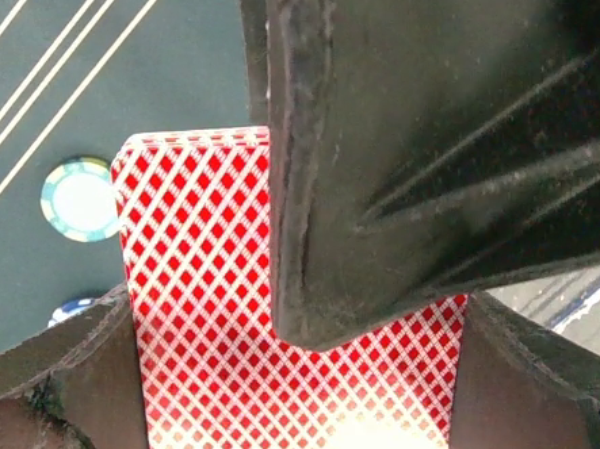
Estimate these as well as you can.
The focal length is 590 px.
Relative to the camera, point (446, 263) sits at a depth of 9.0 centimeters.
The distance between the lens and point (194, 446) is 11.9 centimeters.
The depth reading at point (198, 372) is 11.2 centimeters.
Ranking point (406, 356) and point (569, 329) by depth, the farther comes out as point (569, 329).
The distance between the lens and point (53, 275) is 29.8 centimeters.
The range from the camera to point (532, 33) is 6.0 centimeters.
